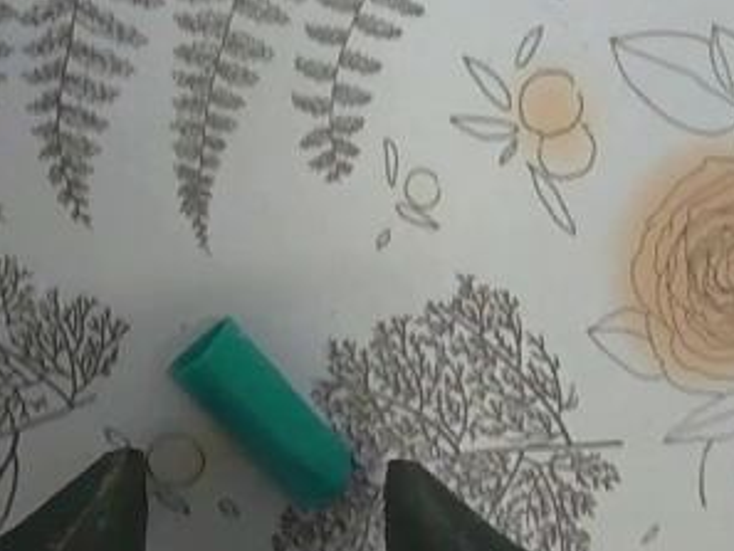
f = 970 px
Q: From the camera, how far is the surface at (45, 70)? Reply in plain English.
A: 5.5 inches, roughly.
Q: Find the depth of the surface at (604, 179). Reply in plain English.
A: It's roughly 6.4 inches from the lens.
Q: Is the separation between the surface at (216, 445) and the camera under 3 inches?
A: no
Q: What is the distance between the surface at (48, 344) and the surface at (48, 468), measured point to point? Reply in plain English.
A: It comes to 0.8 inches.
